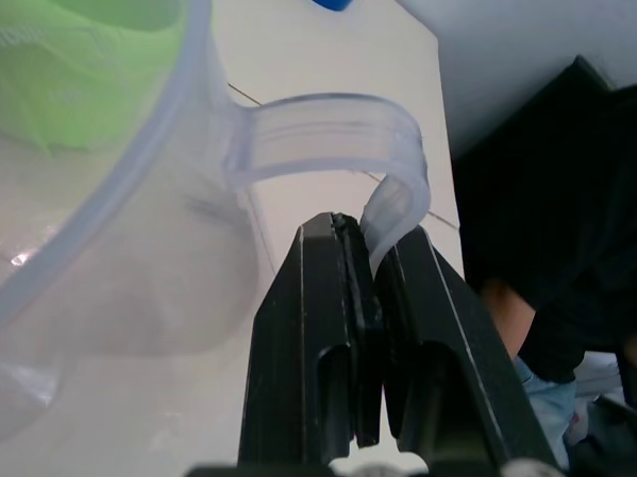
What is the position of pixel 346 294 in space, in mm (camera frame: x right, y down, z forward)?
(4, 9, 63)

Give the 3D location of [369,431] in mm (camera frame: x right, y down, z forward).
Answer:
(8, 30, 65)

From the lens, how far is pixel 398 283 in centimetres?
6.4

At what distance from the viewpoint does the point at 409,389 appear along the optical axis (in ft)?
0.20

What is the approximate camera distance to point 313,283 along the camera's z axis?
6.4 centimetres

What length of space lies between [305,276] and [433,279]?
20 mm

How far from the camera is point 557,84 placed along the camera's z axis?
29.83 inches

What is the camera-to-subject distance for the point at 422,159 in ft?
0.22

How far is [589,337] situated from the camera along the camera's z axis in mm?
802

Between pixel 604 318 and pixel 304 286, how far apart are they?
3.004ft

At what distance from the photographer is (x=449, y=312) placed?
0.201ft

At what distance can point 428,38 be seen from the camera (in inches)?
25.29

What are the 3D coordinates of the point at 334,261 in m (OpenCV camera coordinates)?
(0.003, 0.004, 0.067)

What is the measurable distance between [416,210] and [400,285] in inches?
0.47

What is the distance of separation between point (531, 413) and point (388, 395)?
2.2cm

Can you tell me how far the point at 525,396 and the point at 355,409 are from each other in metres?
0.03

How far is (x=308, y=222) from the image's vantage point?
0.08 m
